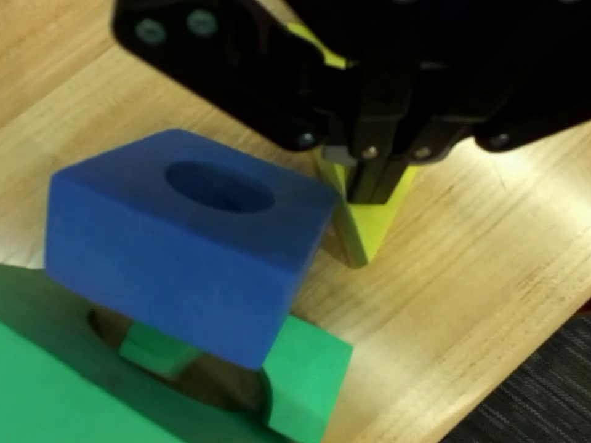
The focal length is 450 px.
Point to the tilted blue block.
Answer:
[180,247]

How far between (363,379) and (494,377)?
70mm

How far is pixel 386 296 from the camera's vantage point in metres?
0.245

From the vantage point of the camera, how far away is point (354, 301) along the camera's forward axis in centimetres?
24.5

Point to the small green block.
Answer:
(309,375)

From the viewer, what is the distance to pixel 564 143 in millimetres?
250

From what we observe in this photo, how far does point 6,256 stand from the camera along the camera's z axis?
25.3 centimetres

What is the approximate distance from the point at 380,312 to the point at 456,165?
0.089 m

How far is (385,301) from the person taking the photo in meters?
0.245

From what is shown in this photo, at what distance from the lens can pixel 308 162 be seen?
25.6 centimetres

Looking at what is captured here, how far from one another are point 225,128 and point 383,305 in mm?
131

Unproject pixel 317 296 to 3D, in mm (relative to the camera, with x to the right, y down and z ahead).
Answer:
(12, 40, 243)

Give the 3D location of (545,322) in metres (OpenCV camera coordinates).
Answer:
(0.133, 0.054, 0.248)

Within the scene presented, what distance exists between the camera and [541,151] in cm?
25.1

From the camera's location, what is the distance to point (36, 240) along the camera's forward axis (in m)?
0.253

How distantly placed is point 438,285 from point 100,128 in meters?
0.205
